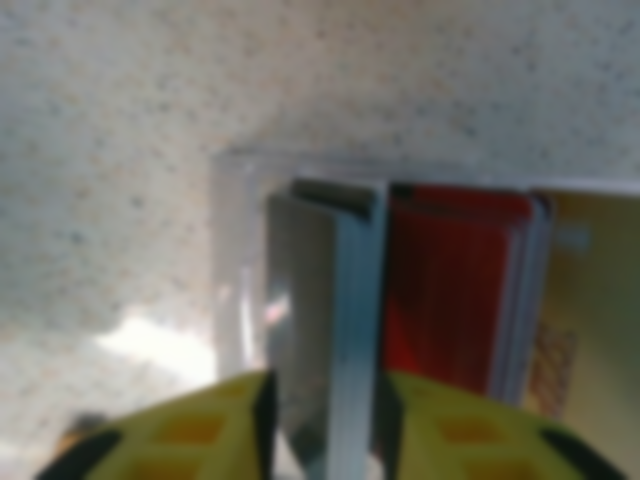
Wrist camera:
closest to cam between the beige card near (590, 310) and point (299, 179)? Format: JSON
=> {"result": "beige card near (590, 310)"}
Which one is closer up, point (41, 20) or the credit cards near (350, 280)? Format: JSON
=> {"result": "credit cards near (350, 280)"}
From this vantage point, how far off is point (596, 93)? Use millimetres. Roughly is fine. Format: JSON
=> {"result_mm": 146}
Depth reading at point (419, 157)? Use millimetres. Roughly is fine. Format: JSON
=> {"result_mm": 147}
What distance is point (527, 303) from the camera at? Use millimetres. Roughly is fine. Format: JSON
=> {"result_mm": 90}
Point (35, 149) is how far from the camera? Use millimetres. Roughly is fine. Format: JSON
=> {"result_mm": 136}
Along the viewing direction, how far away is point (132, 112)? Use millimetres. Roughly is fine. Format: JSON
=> {"result_mm": 135}
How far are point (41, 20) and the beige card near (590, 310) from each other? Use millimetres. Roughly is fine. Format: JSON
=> {"result_mm": 185}
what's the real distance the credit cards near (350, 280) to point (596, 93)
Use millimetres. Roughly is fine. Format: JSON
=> {"result_mm": 128}
